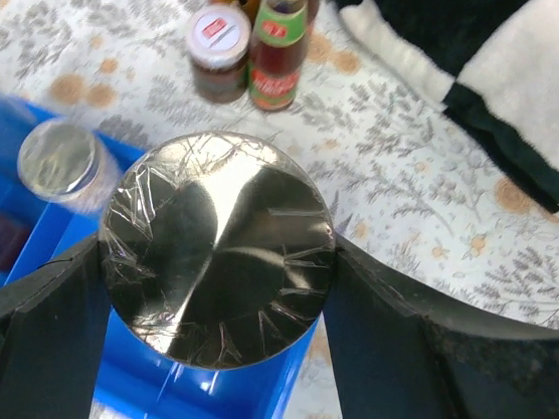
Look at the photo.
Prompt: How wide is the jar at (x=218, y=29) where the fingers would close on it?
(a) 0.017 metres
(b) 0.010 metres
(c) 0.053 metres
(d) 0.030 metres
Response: c

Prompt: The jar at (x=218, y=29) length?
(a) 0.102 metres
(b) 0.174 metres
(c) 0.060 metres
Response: a

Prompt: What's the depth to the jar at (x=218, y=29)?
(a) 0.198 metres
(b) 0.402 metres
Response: b

